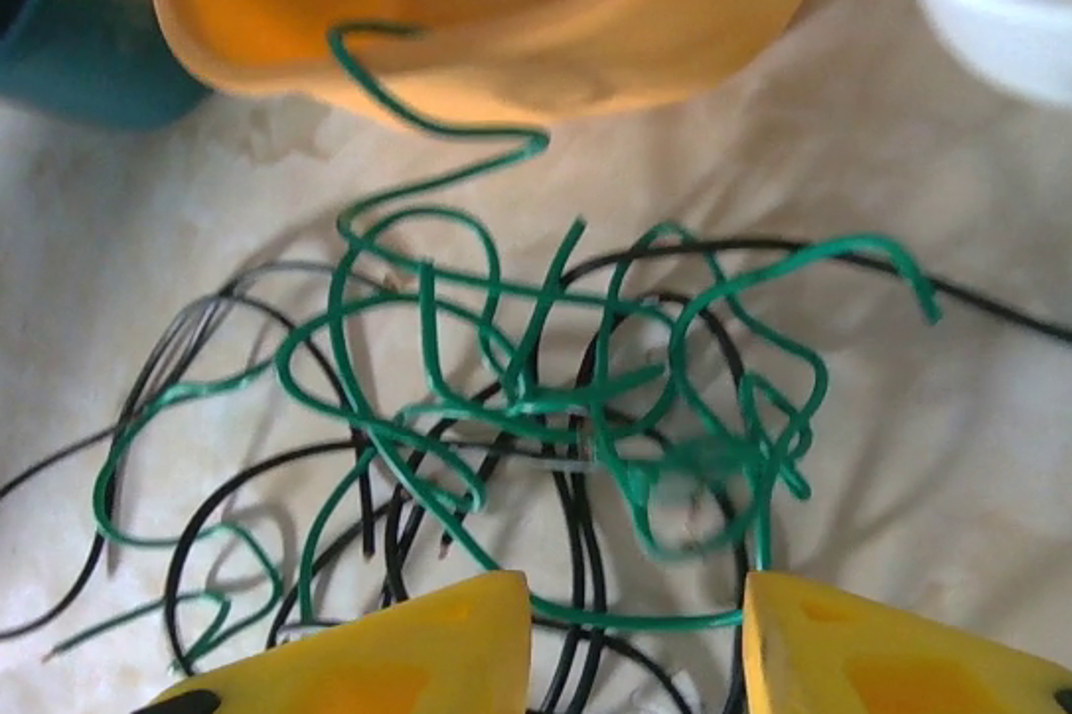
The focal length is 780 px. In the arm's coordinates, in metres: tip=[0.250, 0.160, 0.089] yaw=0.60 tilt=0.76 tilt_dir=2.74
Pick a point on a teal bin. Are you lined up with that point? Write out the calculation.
Teal bin: at (85, 54)
Where the gripper would land if it went straight down: (812, 541)
Error right in the image ≈ -0.200 m
Error up in the image ≈ 0.139 m
Image right, in the arm's axes = (cos(yaw), sin(yaw)) = (cos(0.60), sin(0.60)) = (0.825, 0.565)
Image up, in the arm's axes = (-sin(yaw), cos(yaw)) = (-0.565, 0.825)
Move = error right × image right + error up × image up = -0.200 × (0.825, 0.565) + 0.139 × (-0.565, 0.825) = (-0.244, 0.002) m
Target = tip + move = (0.250, 0.160) + (-0.244, 0.002) = (0.006, 0.162) m
Length of the move = √((-0.244)² + 0.002²) = 0.244 m
Lined up (within 0.02 m)? 0.244 ≥ 0.02, so no
